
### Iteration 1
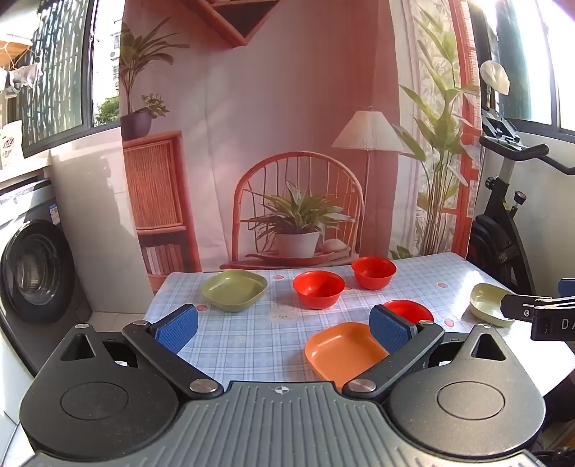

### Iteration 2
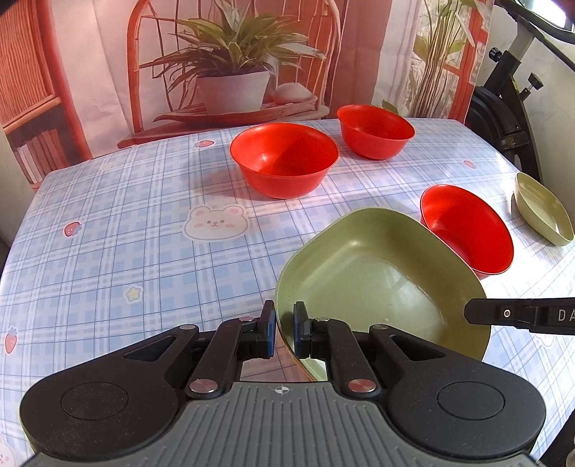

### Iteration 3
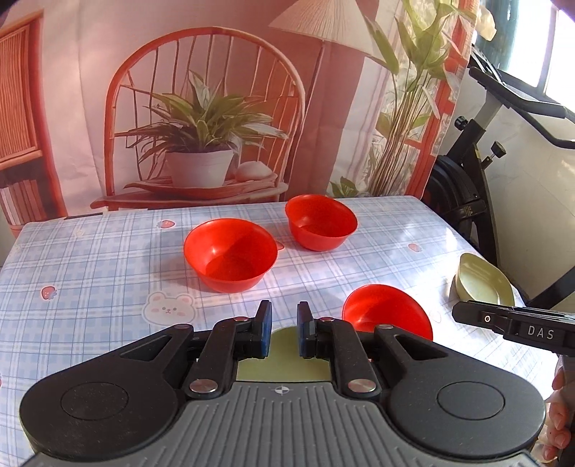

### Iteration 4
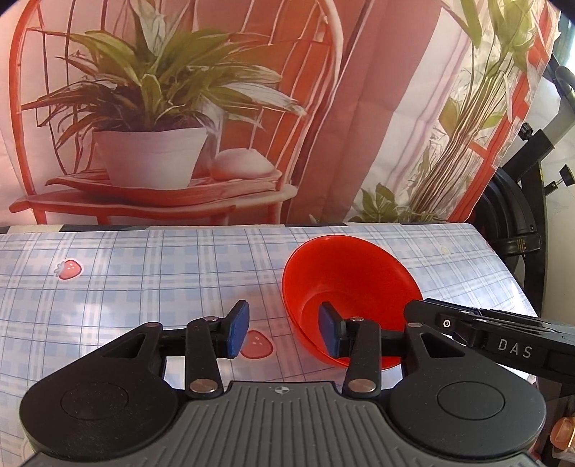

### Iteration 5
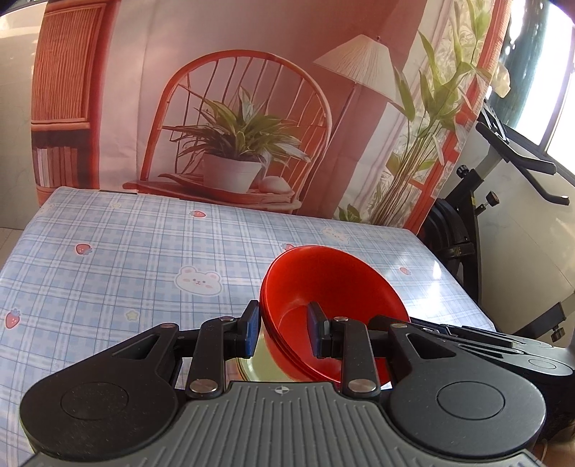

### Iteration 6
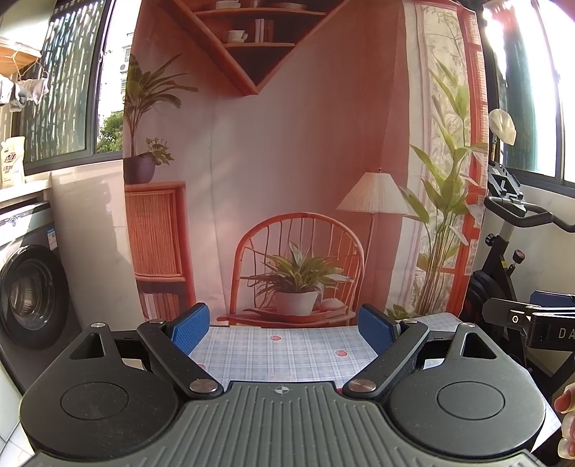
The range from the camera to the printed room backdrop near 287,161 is 71.5cm.
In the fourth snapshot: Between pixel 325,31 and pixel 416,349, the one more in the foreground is pixel 416,349.
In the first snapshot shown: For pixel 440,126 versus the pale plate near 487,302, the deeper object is pixel 440,126.
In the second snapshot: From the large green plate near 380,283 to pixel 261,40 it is 46.2cm.
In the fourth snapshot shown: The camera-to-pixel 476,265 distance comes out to 33.2cm.
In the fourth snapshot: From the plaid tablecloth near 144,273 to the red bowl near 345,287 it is 17.9cm.
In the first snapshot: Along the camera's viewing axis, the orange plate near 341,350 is 46.1cm out.
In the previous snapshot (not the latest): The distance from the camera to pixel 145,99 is 44.6cm.
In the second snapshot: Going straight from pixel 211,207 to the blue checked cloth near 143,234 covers 8.0cm.
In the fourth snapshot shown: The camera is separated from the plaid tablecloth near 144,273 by 21.5cm.
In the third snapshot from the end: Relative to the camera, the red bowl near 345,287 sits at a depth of 23.1cm.
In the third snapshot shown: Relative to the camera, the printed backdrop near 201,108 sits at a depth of 44.8cm.
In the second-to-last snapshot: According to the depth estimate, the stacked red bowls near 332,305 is 21.3cm from the camera.
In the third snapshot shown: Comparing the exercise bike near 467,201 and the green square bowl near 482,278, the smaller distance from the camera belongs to the green square bowl.
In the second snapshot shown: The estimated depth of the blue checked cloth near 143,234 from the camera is 26.0cm.
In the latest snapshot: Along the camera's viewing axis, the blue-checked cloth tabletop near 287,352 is 64.9cm out.
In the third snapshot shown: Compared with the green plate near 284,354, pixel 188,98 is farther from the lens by 16.5cm.
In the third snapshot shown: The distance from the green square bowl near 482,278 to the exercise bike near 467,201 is 45.1cm.
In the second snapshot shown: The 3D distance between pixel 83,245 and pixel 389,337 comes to 30.9cm.
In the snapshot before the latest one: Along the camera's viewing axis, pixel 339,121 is 59.4cm out.
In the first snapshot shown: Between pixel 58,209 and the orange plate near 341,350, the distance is 149.3cm.
